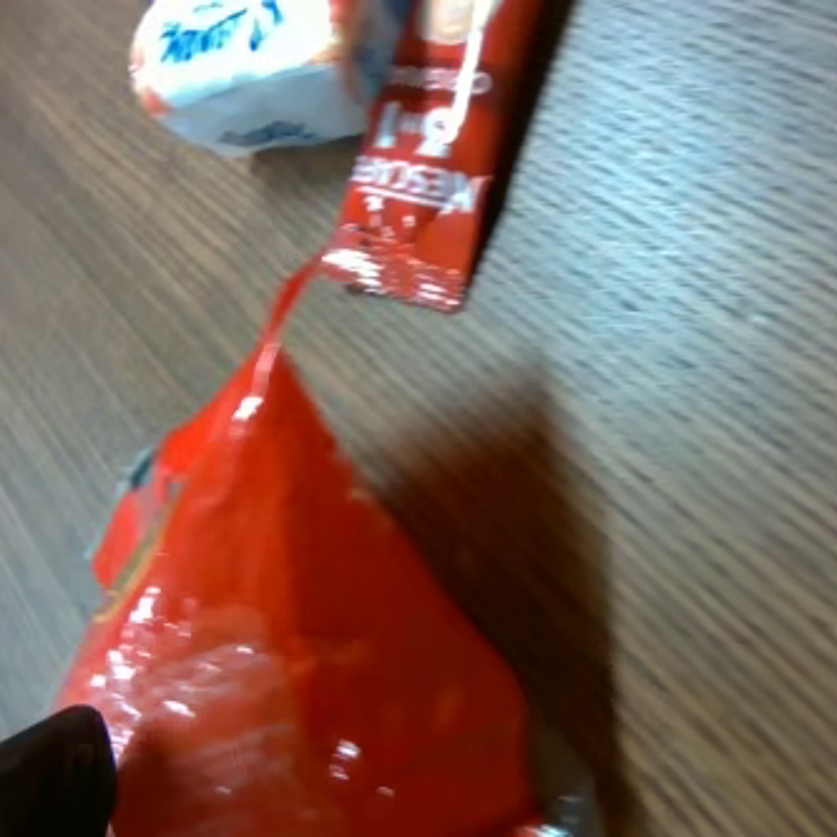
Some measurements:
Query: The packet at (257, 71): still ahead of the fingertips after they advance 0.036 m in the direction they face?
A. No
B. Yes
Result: B
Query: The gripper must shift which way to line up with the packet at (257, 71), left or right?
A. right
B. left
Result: B
